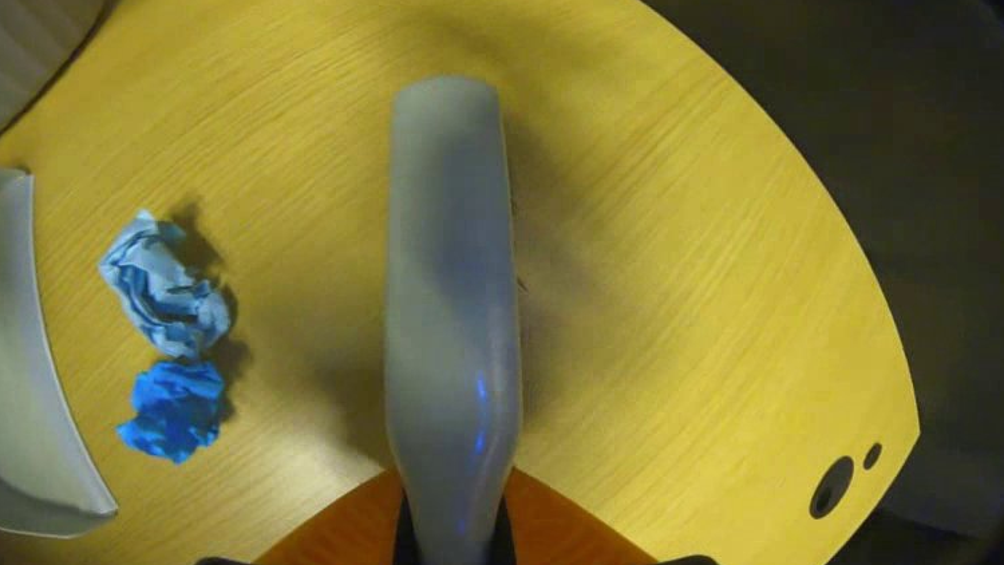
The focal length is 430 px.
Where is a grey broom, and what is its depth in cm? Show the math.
Position in the image: (450, 327)
Opposite edges: (385, 418), (519, 413)
Apparent span = sqrt((519 - 385)^2 + (418 - 413)^2) = 134 px
Real span ≈ 3.3 cm
Depth = focal length * real span / apparent span = 430 * 3.3 / 134 = 10.6 cm
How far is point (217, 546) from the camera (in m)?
0.137
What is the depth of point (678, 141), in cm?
17.6
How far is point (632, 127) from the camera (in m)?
0.174
